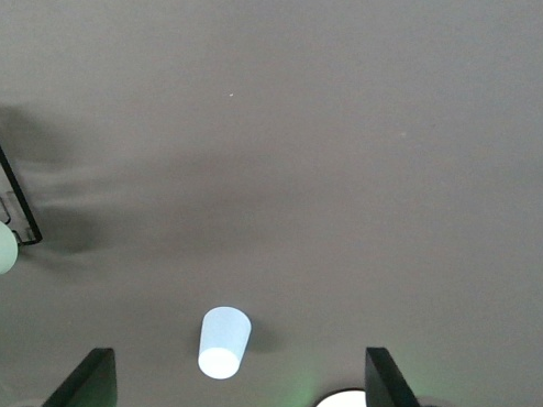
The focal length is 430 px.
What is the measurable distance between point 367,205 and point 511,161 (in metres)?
0.187

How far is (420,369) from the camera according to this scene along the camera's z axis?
27.14 inches

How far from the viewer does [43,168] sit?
1.858 feet

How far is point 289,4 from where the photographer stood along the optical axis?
1.570ft

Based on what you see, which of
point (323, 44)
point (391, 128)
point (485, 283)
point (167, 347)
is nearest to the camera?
point (323, 44)

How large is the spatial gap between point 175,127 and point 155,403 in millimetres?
502

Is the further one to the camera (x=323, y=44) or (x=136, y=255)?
(x=136, y=255)

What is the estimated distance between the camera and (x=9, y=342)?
0.693m

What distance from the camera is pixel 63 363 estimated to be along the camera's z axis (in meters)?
0.708

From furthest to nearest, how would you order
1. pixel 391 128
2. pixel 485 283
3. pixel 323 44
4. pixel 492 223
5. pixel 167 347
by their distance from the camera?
pixel 167 347
pixel 485 283
pixel 492 223
pixel 391 128
pixel 323 44

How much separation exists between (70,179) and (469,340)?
2.096 feet

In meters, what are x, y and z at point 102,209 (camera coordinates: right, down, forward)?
(-0.236, 0.009, 0.588)

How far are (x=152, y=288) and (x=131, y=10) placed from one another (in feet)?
1.261

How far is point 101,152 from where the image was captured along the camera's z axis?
0.554 meters

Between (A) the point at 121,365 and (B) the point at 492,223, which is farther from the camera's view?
(A) the point at 121,365

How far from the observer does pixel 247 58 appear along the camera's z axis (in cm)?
50.3

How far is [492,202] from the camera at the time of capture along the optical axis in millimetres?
569

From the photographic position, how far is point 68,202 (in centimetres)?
58.6

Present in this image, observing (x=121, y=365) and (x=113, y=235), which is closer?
(x=113, y=235)

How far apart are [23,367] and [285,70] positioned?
2.174 ft

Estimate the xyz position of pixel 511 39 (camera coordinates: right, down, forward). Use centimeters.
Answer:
(27.1, -18.5, 48.7)

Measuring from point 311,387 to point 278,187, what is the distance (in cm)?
36.8

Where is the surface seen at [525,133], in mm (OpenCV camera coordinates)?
(313, -86, 530)
